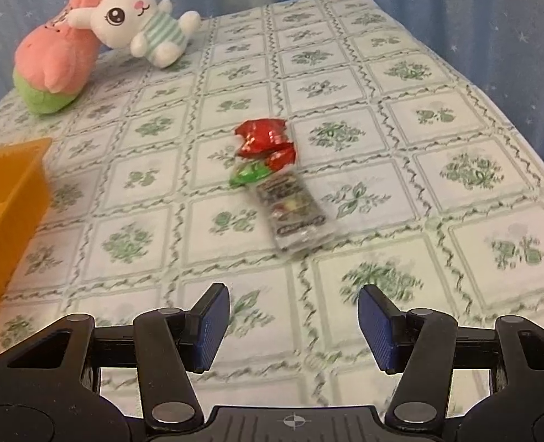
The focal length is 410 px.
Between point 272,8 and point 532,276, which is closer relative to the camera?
point 532,276

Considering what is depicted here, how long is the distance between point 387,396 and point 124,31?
1.877 feet

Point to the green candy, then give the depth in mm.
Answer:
(250, 173), 343 mm

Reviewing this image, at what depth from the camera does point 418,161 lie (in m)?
0.34

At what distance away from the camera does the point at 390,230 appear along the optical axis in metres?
0.30

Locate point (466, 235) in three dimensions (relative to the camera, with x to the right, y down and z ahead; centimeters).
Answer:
(14.1, 1.2, 27.6)

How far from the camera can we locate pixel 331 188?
343mm

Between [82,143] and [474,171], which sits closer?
[474,171]

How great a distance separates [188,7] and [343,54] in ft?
1.60

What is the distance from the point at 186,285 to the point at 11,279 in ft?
0.68

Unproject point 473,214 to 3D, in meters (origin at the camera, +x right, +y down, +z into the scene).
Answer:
(0.152, -0.003, 0.286)

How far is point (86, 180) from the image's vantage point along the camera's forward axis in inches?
17.21

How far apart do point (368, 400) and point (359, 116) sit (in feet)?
0.92

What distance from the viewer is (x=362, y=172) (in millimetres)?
347

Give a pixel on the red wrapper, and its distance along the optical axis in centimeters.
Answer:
(264, 138), 37.0 centimeters

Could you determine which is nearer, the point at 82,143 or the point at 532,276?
the point at 532,276

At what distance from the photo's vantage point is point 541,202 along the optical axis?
0.898 feet

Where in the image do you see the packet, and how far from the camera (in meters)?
(292, 215), 0.304 meters

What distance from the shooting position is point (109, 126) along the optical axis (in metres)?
0.51

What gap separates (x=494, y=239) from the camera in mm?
267
